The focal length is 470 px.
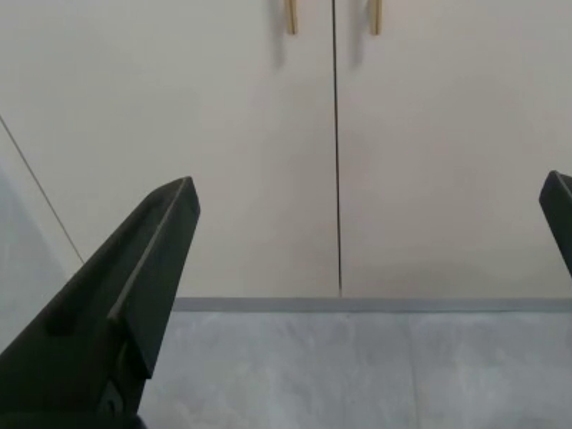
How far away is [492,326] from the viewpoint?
2.606ft

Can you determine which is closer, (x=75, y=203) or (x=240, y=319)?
(x=75, y=203)

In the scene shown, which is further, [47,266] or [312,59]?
[47,266]

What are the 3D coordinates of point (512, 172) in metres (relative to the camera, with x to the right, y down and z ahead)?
(0.286, -0.053, 0.556)

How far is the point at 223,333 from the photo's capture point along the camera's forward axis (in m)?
0.836

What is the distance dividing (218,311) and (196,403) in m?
0.171

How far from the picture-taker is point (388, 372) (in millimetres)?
756

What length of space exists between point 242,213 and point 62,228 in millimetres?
268

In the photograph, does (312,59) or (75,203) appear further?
(75,203)

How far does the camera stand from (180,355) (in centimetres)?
82.0

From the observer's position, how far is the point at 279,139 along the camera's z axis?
557 millimetres

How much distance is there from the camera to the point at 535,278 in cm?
68.5

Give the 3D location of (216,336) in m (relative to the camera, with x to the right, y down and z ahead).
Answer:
(-0.121, 0.217, 0.834)

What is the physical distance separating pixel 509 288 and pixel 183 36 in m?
0.593

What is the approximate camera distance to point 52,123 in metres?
0.575

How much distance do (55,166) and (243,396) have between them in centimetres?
44.3

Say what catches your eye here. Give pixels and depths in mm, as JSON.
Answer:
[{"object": "cabinet doors", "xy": [346, 119], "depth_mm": 528}]

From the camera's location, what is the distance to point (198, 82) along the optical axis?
20.33 inches
